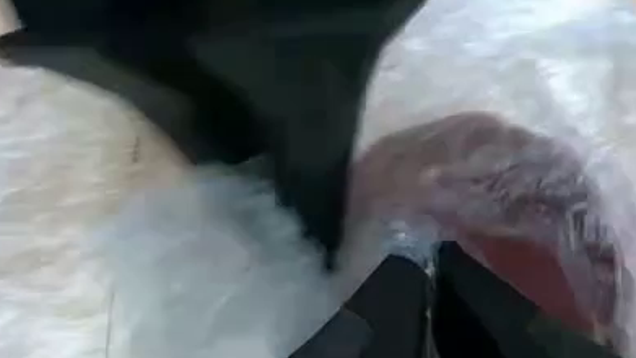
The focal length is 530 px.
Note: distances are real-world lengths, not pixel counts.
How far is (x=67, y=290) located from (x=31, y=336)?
19 mm

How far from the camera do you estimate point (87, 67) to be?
0.114 m

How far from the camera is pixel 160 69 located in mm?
112

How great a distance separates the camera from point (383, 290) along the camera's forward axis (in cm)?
8.0

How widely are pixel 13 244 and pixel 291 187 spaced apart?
13.1 cm

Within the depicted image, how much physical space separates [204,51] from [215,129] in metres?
0.025

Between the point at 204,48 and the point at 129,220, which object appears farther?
the point at 129,220

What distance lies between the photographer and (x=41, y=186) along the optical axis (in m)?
0.207

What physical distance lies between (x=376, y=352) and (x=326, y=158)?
63mm

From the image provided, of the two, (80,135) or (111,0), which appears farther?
(80,135)

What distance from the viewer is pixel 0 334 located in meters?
0.195

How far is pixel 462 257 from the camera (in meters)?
0.094

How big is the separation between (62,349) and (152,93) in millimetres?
118

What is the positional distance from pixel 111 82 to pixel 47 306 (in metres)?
0.113

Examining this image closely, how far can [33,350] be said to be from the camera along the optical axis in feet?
0.634

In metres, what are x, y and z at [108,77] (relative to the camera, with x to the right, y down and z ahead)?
(-0.044, -0.021, 0.117)

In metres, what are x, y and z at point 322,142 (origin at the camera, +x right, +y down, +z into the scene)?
(0.001, -0.008, 0.116)

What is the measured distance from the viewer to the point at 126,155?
207 mm

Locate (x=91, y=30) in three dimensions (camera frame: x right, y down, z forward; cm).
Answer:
(-4.3, -2.9, 10.6)

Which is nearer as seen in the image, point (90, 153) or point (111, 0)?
point (111, 0)

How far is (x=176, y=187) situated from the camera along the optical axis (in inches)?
7.97
